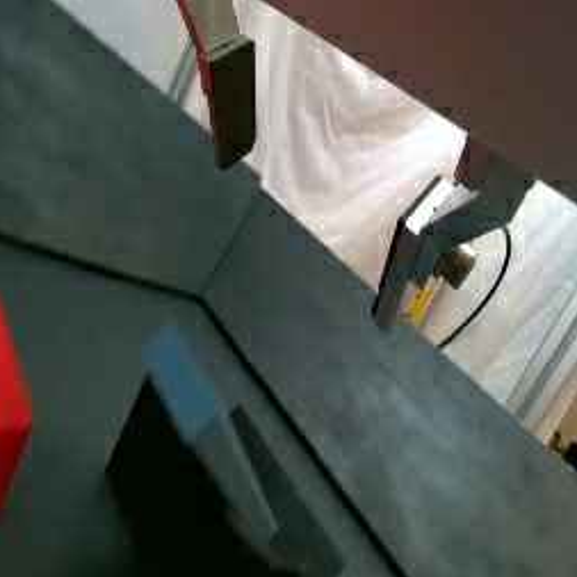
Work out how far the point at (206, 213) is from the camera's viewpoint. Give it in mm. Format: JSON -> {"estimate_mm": 533}
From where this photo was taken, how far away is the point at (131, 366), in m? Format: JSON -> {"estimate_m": 0.309}
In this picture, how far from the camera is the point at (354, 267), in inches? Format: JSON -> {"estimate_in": 25.4}
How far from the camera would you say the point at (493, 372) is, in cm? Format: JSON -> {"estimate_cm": 51.6}
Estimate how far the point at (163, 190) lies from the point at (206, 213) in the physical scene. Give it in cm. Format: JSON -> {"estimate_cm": 7.9}
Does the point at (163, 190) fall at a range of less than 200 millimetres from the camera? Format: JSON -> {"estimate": false}
